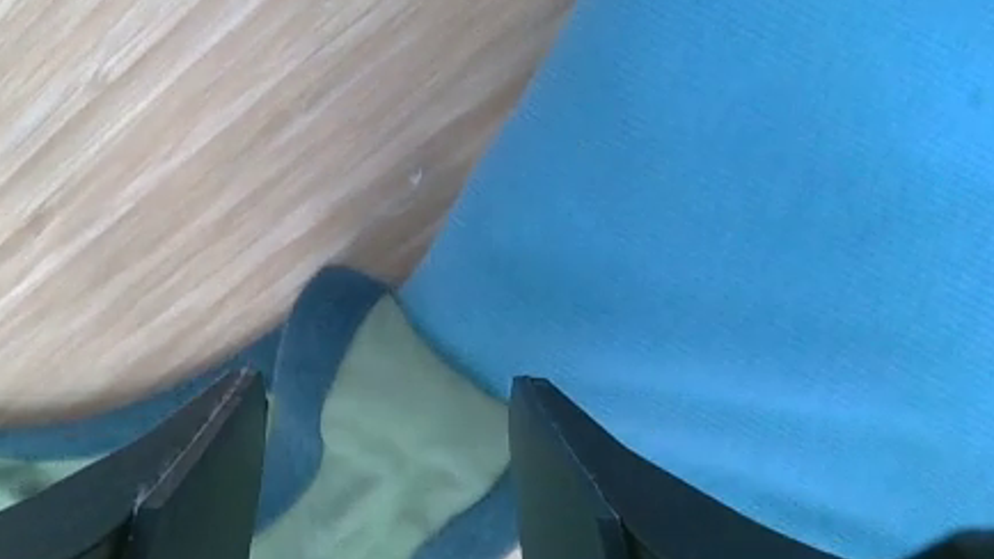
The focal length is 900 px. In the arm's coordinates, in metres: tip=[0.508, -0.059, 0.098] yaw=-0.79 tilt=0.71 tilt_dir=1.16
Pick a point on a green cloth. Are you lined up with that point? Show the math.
Green cloth: pixel (411, 434)
Where the gripper would land, going straight down: (467, 305)
Error right in the image ≈ -0.015 m
Error up in the image ≈ -0.037 m
Image right, in the arm's axes = (cos(yaw), sin(yaw)) = (cos(-0.79), sin(-0.79)) = (0.704, -0.710)
Image up, in the arm's axes = (-sin(yaw), cos(yaw)) = (0.710, 0.704)
Move = error right × image right + error up × image up = -0.015 × (0.704, -0.710) + (-0.037) × (0.710, 0.704) = (-0.037, -0.015) m
Goal = tip + move = (0.508, -0.059) + (-0.037, -0.015) = (0.471, -0.074) m
Distance to move = √((-0.037)² + (-0.015)²) = 0.040 m
Lined up (within 0.02 m)? 0.040 ≥ 0.02, so no
